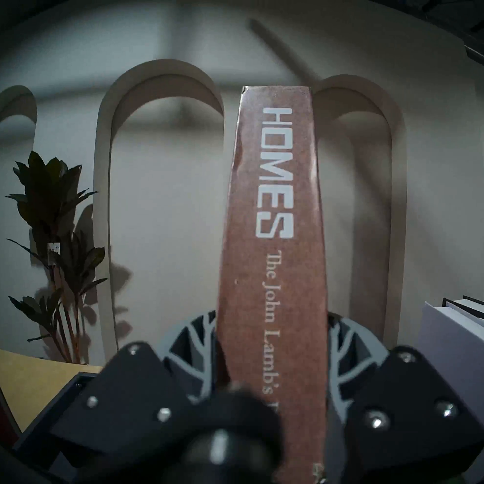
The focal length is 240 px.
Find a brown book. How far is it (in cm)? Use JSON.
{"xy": [272, 313], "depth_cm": 9.9}
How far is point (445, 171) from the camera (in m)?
1.653
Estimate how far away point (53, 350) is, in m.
1.336
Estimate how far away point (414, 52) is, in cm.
156.1
